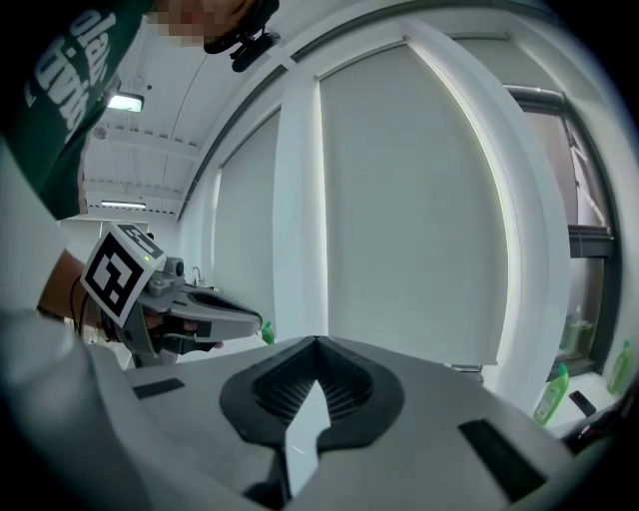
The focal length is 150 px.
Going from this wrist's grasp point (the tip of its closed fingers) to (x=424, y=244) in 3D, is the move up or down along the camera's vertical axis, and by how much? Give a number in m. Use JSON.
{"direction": "up", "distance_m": 0.098}

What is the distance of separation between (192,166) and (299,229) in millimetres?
2677

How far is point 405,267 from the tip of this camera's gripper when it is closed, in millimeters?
504

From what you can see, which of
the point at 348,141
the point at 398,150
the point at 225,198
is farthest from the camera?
the point at 225,198

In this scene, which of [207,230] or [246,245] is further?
[207,230]

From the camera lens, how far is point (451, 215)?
0.406 meters

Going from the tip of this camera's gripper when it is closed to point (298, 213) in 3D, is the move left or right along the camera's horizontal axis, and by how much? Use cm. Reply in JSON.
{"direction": "left", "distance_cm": 7.9}

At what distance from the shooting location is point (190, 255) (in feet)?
5.491

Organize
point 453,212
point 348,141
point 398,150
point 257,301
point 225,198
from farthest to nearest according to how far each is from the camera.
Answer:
point 225,198 → point 257,301 → point 348,141 → point 398,150 → point 453,212

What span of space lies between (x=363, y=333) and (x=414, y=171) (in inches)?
26.29

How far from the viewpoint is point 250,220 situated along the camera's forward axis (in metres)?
0.993

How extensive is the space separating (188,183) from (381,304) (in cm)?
330.6

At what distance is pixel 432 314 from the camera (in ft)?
1.425

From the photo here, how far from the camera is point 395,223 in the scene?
0.518 metres

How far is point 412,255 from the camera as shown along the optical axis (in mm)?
486

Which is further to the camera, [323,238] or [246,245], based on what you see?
[246,245]

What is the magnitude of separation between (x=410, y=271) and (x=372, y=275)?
0.464 feet

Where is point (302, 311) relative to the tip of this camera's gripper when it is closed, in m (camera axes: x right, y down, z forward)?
(-0.063, 0.168, 0.477)

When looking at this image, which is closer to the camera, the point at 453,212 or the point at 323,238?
the point at 453,212

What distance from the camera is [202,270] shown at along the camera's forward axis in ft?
4.544

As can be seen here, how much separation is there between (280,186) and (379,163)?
1.484ft

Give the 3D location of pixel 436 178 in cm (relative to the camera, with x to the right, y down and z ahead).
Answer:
(41.8, -28.1, 42.4)

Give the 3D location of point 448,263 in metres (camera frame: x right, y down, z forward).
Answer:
(0.432, 0.024, 0.415)

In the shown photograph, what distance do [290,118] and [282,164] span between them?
1.011ft

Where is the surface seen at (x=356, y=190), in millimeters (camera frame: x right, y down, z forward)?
(158, -283, 598)

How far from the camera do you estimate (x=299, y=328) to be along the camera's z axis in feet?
1.909

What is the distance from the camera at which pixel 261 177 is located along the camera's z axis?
94.4cm
